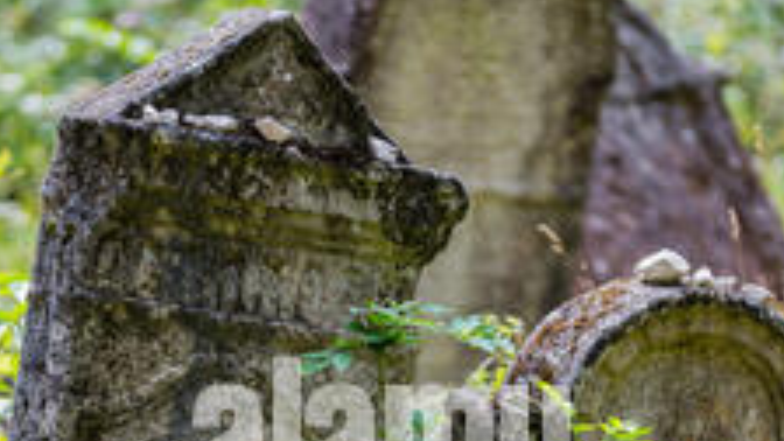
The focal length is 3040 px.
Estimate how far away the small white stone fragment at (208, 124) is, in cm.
540.6
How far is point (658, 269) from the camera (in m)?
6.059
